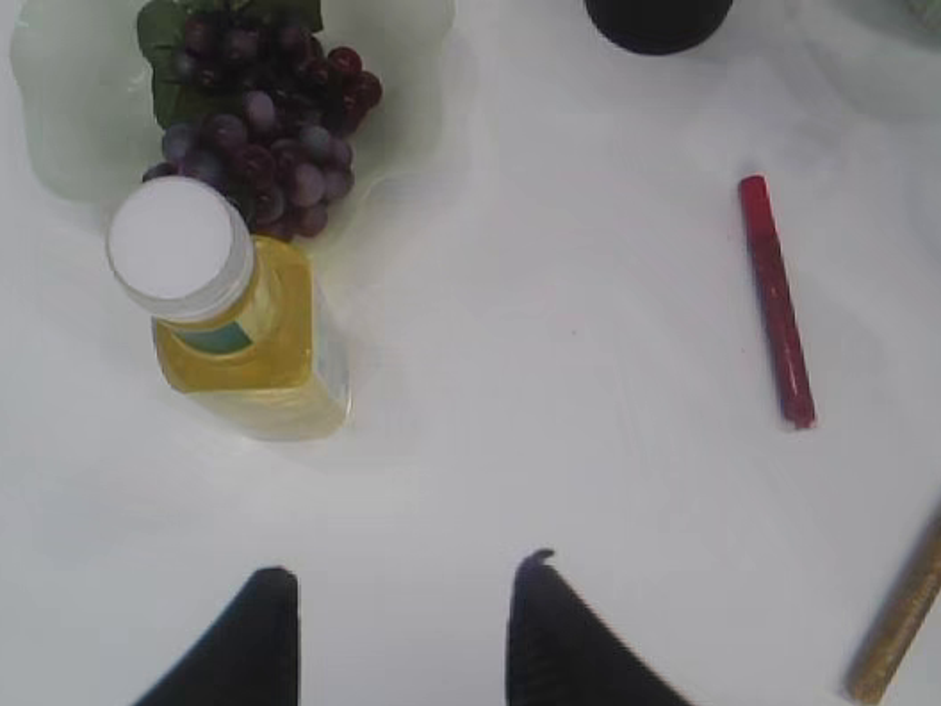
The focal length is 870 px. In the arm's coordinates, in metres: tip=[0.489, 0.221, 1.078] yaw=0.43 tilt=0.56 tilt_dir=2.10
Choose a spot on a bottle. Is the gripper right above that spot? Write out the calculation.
Bottle: at (229, 312)
Where the gripper would land: (432, 589)
Offset right in the picture ≈ -0.061 m
Offset up in the picture ≈ 0.087 m
Picture right, in the arm's axes = (cos(yaw), sin(yaw)) = (cos(0.43), sin(0.43)) = (0.909, 0.417)
Picture up, in the arm's axes = (-sin(yaw), cos(yaw)) = (-0.417, 0.909)
Move = offset right × picture right + offset up × picture up = -0.061 × (0.909, 0.417) + 0.087 × (-0.417, 0.909) = (-0.092, 0.054) m
Goal = tip + move = (0.489, 0.221) + (-0.092, 0.054) = (0.397, 0.275) m
Length of the move = √((-0.092)² + 0.054²) = 0.107 m
Lined up (within 0.02 m)? 0.107 ≥ 0.02, so no
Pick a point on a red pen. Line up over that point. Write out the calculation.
Red pen: at (776, 300)
Where the gripper would land: (432, 589)
Offset right in the picture ≈ 0.168 m
Offset up in the picture ≈ 0.141 m
Picture right, in the arm's axes = (cos(yaw), sin(yaw)) = (cos(0.43), sin(0.43)) = (0.909, 0.417)
Picture up, in the arm's axes = (-sin(yaw), cos(yaw)) = (-0.417, 0.909)
Move = offset right × picture right + offset up × picture up = 0.168 × (0.909, 0.417) + 0.141 × (-0.417, 0.909) = (0.094, 0.198) m
Goal = tip + move = (0.489, 0.221) + (0.094, 0.198) = (0.583, 0.419) m
Length of the move = √(0.094² + 0.198²) = 0.219 m
Already lined up (within 0.02 m)? 0.219 ≥ 0.02, so no
